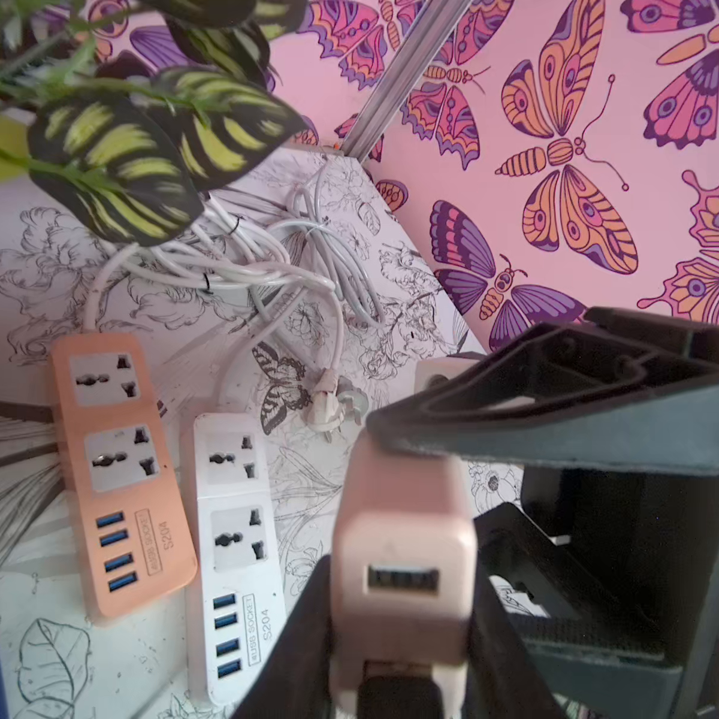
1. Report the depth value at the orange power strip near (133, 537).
The distance from the camera to the orange power strip near (133, 537) is 22.4 centimetres.
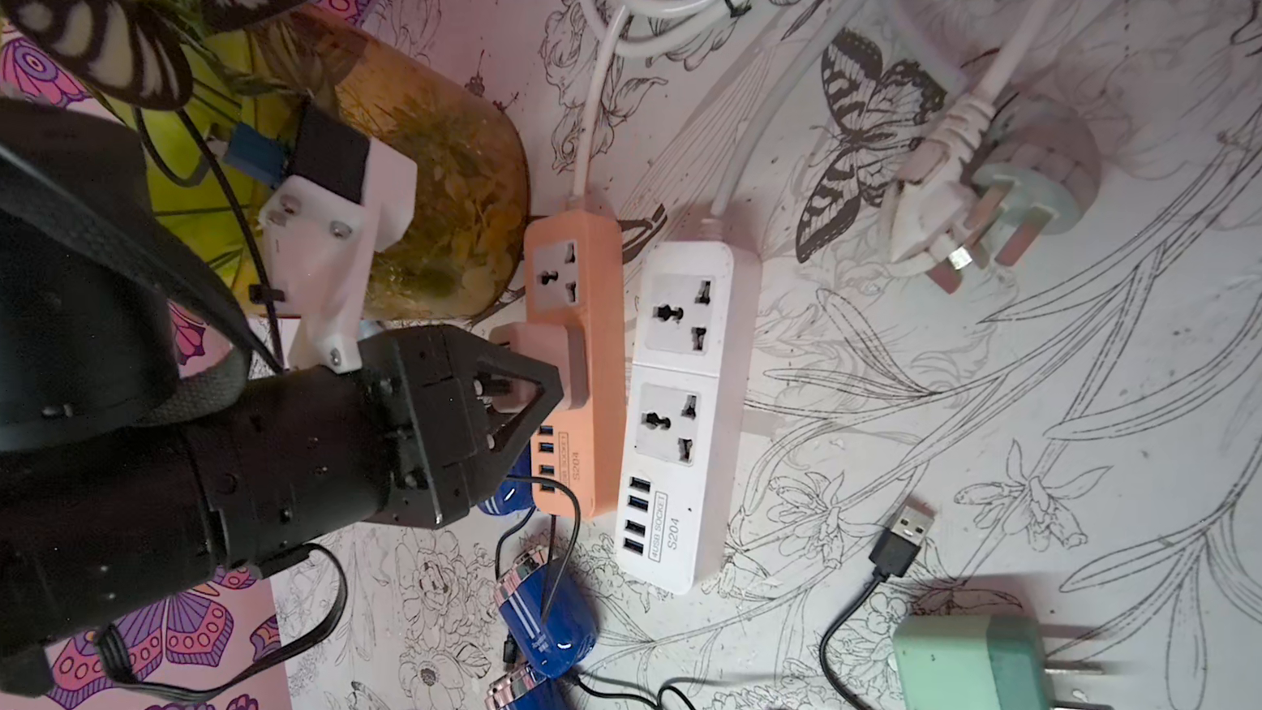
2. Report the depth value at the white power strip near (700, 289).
The distance from the camera to the white power strip near (700, 289) is 25.2 centimetres.
